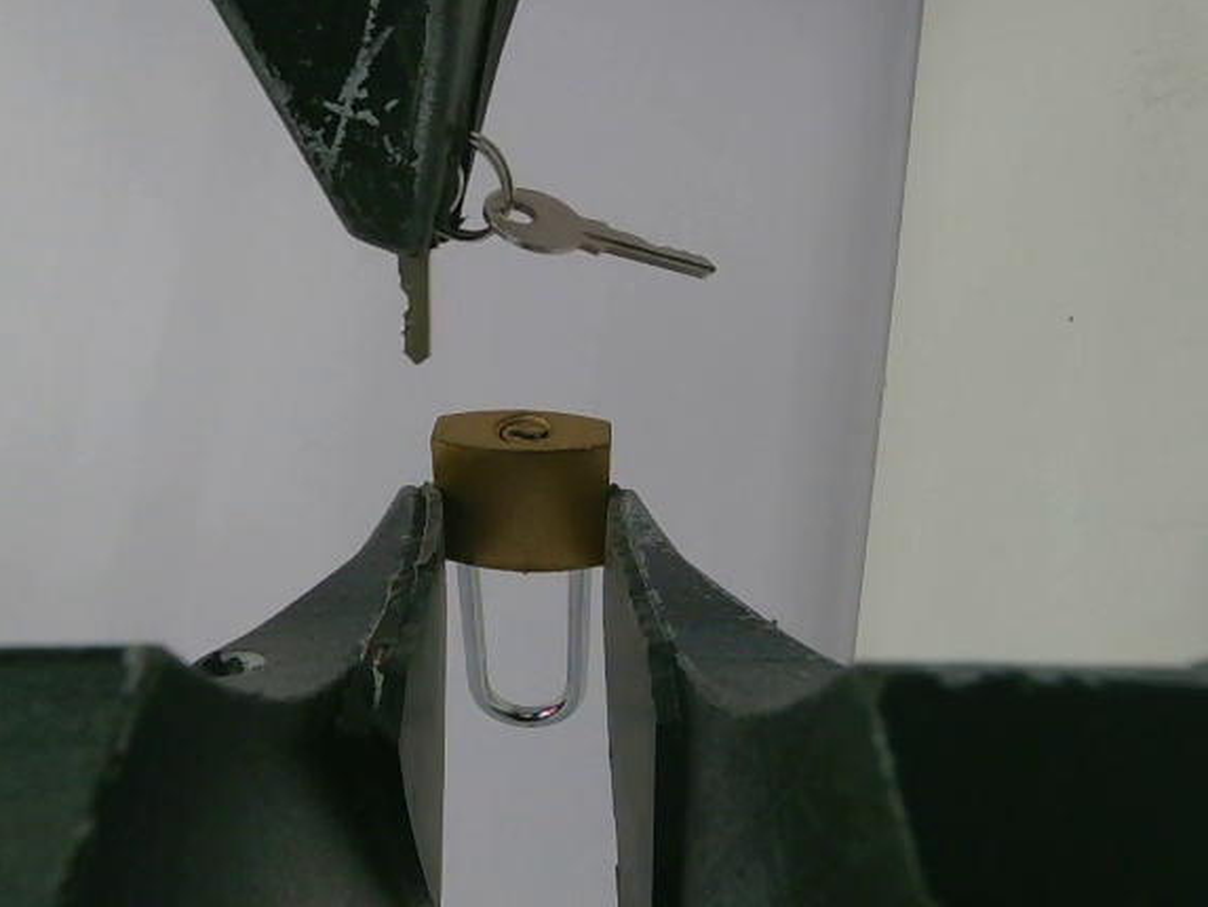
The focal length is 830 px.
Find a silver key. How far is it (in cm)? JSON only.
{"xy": [530, 220], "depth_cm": 12.7}
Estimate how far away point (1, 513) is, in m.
0.59
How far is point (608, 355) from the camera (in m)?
0.66
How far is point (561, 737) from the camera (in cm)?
62.5
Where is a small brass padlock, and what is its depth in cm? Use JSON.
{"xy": [521, 475], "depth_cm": 13.2}
